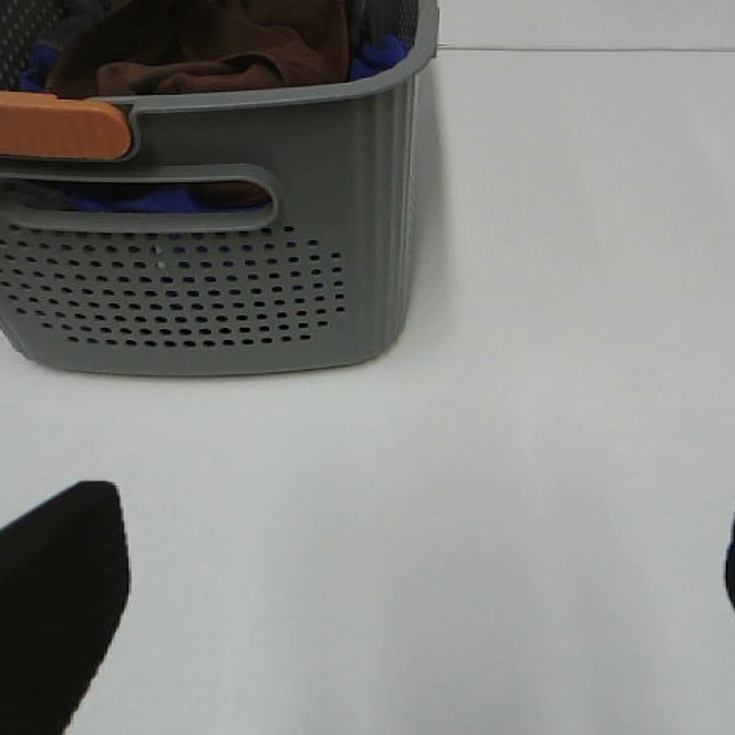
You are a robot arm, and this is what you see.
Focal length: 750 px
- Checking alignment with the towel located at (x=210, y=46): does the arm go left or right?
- Left, I think.
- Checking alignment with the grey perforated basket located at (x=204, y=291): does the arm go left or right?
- Left, I think.
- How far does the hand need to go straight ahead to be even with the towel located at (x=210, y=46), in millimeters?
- Around 392 mm forward.
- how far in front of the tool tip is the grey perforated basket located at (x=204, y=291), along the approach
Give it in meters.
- 0.263 m from the fingertips.
